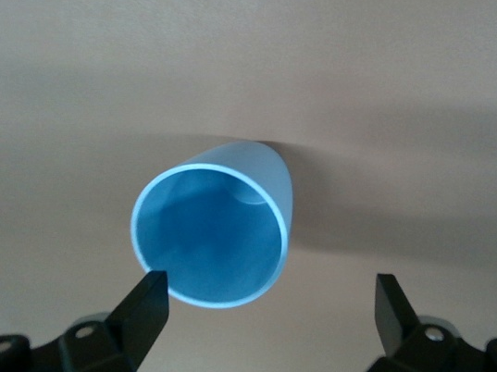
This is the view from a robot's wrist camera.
the cup at x=211, y=234 lateral side relative to the gripper - Left.
remaining stroke from the gripper tips to the cup at x=211, y=234 - 7.1 centimetres.
